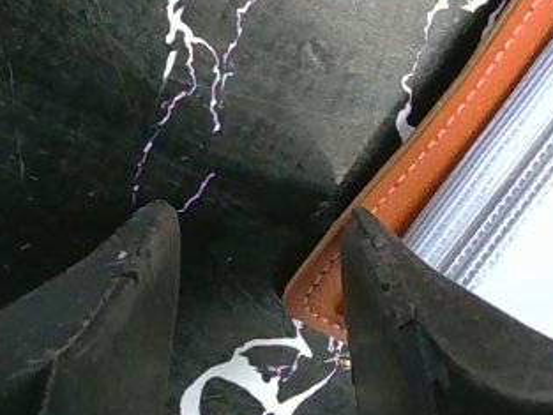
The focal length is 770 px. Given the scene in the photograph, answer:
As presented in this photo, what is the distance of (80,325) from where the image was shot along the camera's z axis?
0.089m

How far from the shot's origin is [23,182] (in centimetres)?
14.3

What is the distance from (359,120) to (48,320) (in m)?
0.080

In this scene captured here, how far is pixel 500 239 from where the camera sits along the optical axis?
0.487 feet

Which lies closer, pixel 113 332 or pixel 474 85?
pixel 113 332

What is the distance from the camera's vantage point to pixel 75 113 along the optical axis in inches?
5.50

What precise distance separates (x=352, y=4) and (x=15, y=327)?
86 mm

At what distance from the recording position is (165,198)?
0.150 meters

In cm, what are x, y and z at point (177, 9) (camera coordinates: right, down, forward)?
(-1.8, -3.6, 13.6)

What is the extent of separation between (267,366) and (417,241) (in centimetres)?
4.5

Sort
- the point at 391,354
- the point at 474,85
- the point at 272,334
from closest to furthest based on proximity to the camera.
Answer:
the point at 391,354 → the point at 474,85 → the point at 272,334

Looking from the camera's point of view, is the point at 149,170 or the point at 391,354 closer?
the point at 391,354

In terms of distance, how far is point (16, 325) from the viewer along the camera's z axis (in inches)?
3.51

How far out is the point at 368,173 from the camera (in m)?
0.156

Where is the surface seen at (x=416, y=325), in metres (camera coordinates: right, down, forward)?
(0.016, 0.013, 0.090)

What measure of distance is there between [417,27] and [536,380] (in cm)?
9.1

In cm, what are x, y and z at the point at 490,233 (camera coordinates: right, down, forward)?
(4.1, 0.5, 14.8)

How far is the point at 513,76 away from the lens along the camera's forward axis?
0.143 metres

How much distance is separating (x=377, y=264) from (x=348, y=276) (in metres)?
0.021

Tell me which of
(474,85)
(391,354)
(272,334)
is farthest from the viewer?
(272,334)

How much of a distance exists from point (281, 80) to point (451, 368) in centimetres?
8.2

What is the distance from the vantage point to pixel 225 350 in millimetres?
166
